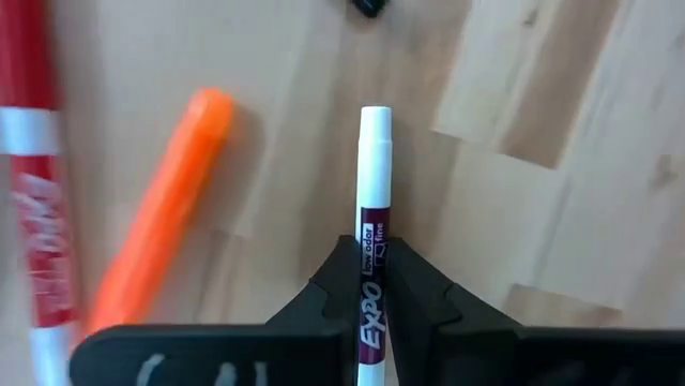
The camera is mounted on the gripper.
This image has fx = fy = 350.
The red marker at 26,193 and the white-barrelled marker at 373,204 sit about 8.9 centimeters from each other.
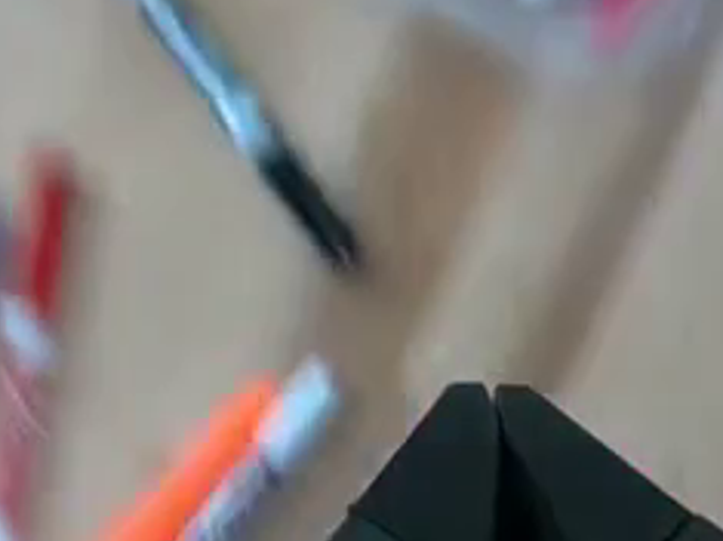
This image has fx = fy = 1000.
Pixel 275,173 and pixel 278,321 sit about 4.3 centimeters from each other.
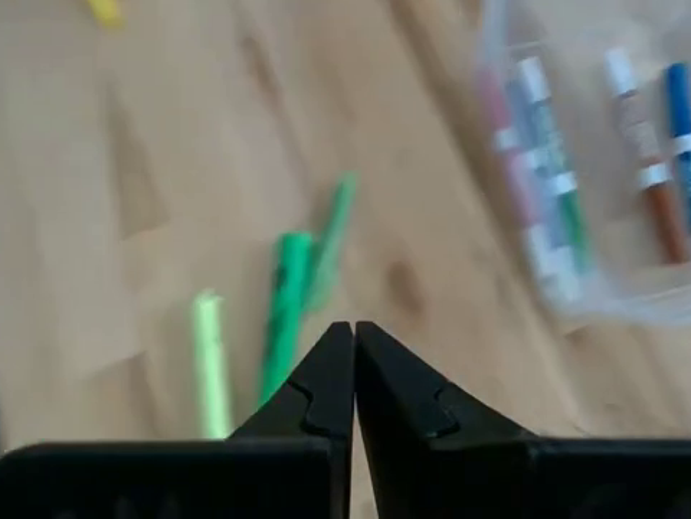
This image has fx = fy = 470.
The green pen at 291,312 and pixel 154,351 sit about 8.5 centimeters from each other.
